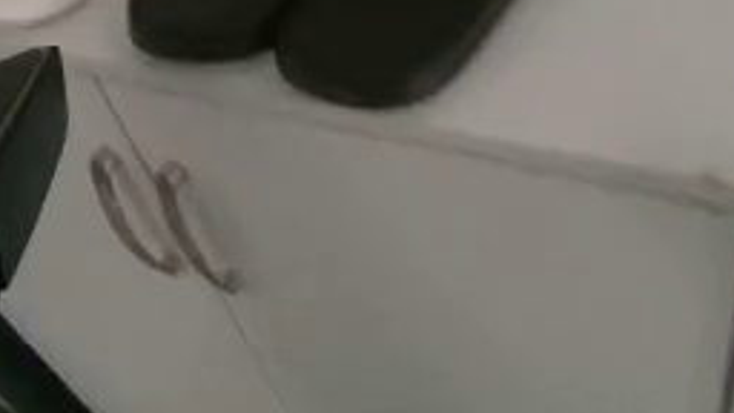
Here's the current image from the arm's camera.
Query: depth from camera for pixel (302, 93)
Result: Approximately 353 mm.
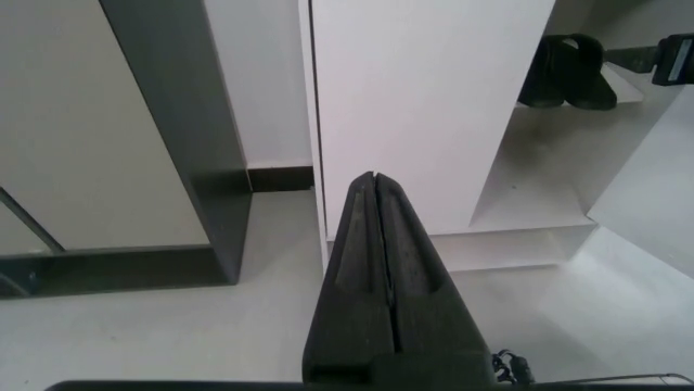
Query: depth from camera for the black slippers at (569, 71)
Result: Approximately 396 mm.
